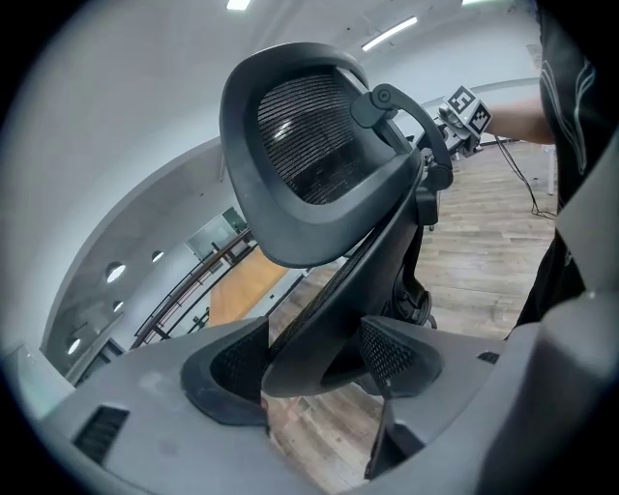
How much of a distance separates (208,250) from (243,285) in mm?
6653

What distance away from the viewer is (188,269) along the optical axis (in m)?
5.231

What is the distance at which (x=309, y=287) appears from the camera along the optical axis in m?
1.818

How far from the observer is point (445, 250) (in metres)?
1.087

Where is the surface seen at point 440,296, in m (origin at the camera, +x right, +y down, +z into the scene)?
(0.961, 0.369, 0.848)

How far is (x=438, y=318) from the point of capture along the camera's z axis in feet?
2.461

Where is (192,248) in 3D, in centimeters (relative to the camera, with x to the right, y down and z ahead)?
(-544.1, 8.8, 562.4)

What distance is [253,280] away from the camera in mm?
951

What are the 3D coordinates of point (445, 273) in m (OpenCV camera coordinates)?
(1.106, 0.216, 0.947)

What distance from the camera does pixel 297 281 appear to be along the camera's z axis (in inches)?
80.36

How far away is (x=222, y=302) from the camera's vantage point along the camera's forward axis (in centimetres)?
96.0

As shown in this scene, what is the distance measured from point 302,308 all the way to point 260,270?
0.783m

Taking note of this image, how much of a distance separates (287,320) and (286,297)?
40.8 cm

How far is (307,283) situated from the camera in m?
1.914

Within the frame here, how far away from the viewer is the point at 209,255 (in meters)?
6.047
